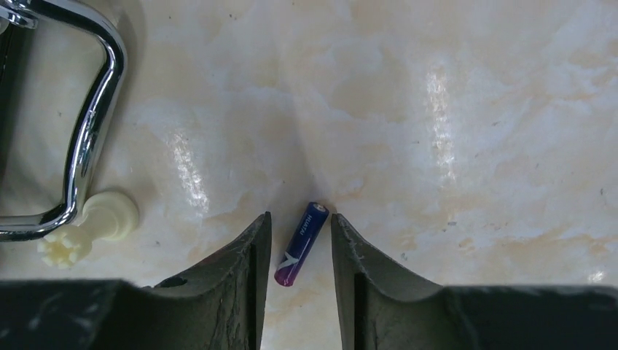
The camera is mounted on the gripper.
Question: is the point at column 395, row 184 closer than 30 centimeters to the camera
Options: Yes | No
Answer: Yes

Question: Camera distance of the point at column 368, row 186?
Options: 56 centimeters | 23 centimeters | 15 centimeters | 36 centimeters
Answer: 15 centimeters

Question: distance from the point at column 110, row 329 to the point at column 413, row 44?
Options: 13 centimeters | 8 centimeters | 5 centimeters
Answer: 13 centimeters

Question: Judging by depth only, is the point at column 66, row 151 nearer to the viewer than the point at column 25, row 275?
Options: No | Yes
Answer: Yes

